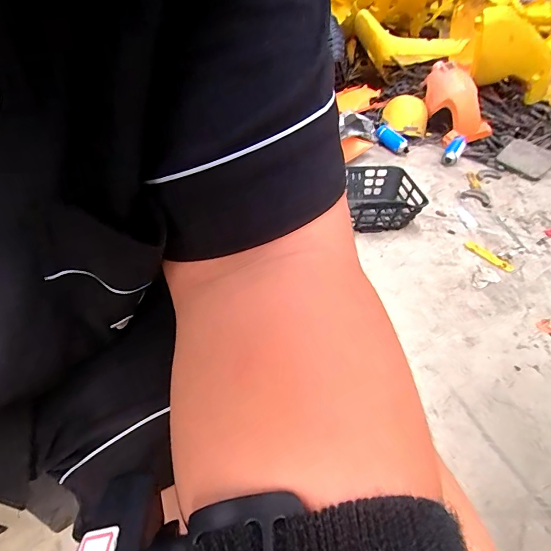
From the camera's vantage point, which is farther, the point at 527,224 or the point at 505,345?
the point at 527,224

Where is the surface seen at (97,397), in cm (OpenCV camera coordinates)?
(-11.5, 7.9, 25.6)

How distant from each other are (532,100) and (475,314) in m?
1.08

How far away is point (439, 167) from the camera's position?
4.965ft

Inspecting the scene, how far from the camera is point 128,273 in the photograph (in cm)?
18.6

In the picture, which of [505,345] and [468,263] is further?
[468,263]

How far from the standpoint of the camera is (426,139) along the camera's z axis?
1628 mm

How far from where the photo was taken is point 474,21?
1.49m

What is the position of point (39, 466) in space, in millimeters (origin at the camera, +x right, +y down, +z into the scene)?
(-184, 149, 308)

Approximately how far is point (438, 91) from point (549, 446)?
4.465 ft

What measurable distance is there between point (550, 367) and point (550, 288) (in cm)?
30.7

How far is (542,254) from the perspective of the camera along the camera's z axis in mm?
1137

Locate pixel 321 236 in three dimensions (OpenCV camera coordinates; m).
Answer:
(0.021, -0.018, 0.178)

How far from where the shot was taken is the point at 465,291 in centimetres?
105.1

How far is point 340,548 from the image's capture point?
94 millimetres

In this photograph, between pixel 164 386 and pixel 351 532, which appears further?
pixel 164 386

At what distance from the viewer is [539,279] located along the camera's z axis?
3.737ft

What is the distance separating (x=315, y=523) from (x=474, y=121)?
1.73 metres

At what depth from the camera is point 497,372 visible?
92.4 centimetres

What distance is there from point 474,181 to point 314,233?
1441 millimetres

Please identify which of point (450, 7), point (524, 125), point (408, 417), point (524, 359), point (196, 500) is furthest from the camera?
point (450, 7)

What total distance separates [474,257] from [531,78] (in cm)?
95.4

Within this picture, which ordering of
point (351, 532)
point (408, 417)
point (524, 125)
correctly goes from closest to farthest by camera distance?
point (351, 532), point (408, 417), point (524, 125)
